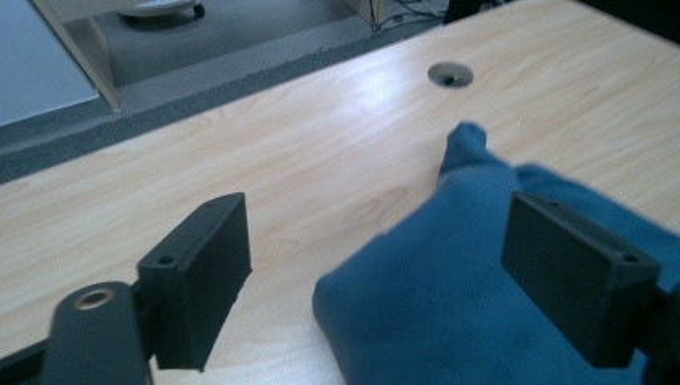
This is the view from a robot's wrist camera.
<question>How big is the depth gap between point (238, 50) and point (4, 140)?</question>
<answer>11.9 in</answer>
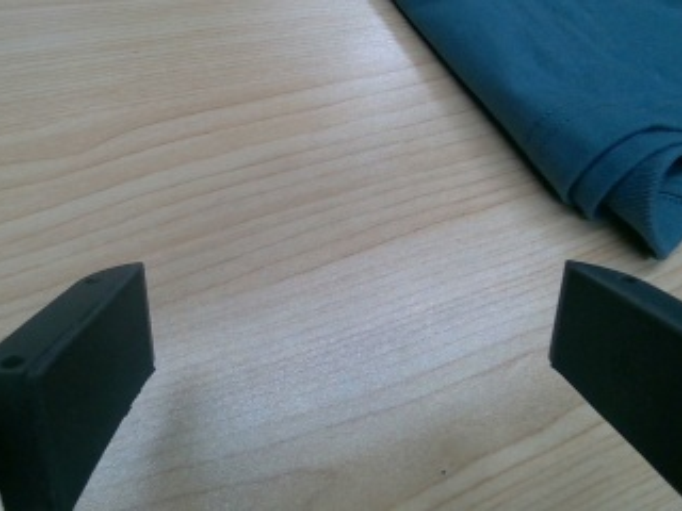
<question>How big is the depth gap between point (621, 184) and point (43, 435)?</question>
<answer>3.6 in</answer>
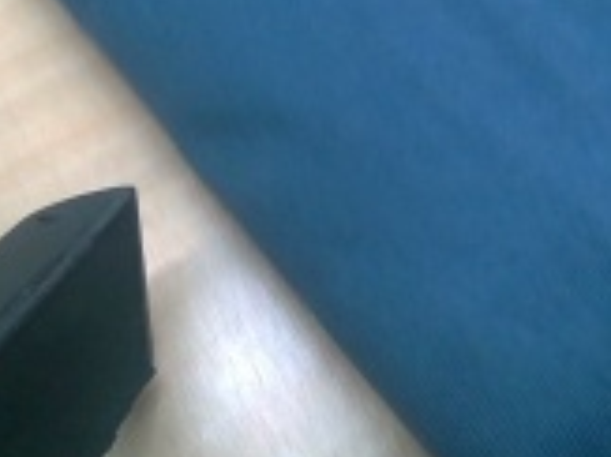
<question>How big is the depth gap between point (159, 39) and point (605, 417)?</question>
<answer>0.9 in</answer>
